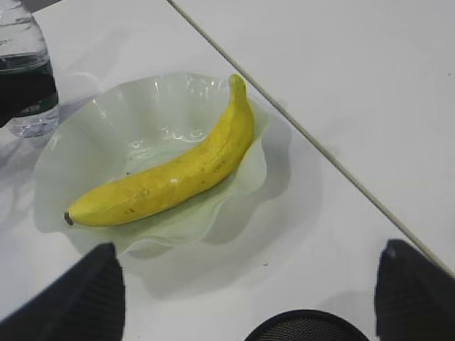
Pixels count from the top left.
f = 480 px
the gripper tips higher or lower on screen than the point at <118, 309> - Higher.
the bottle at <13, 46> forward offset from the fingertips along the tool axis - 38.9 centimetres.
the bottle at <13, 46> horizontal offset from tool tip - 22.3 centimetres left.
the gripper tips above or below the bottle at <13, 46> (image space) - Below.
